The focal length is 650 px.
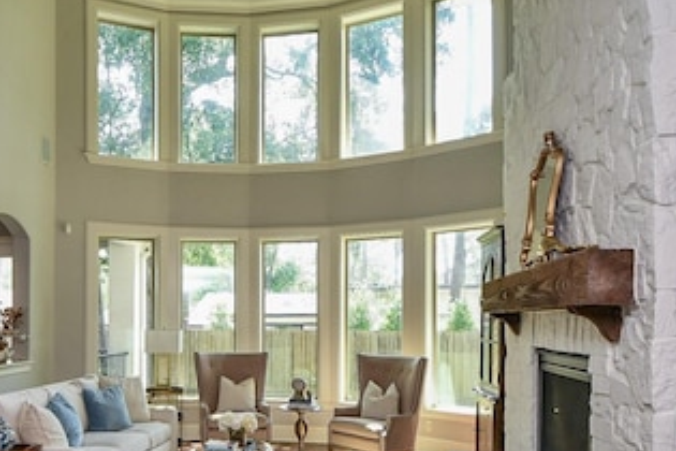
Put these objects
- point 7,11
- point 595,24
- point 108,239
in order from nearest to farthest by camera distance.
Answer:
point 595,24 < point 7,11 < point 108,239

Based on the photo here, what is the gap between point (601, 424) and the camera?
3074 millimetres

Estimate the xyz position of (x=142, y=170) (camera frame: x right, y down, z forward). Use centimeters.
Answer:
(-236, -65, 764)

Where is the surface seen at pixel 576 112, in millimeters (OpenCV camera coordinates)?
(1179, -547, 3655)

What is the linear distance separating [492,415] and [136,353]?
14.5ft

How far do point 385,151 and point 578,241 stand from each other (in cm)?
434

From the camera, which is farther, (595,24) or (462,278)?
(462,278)

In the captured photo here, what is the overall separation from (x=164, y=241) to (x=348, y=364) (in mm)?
2645

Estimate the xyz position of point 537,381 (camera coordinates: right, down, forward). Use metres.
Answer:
(1.22, 0.99, 4.20)

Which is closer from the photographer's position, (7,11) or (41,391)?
(41,391)

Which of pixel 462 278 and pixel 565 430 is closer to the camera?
pixel 565 430

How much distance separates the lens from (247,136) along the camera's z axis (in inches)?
313

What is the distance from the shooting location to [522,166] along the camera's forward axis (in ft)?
15.3

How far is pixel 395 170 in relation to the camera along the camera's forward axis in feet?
24.7

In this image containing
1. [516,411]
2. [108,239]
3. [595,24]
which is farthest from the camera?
[108,239]

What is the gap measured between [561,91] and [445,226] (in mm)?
3262

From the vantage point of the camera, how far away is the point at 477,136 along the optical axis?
22.9 feet

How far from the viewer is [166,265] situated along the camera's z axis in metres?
7.59

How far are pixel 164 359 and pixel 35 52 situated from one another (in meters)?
3.77

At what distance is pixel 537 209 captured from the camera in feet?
13.8

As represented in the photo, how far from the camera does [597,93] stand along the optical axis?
3364 mm

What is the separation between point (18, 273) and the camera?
21.5ft

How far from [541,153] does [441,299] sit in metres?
3.43
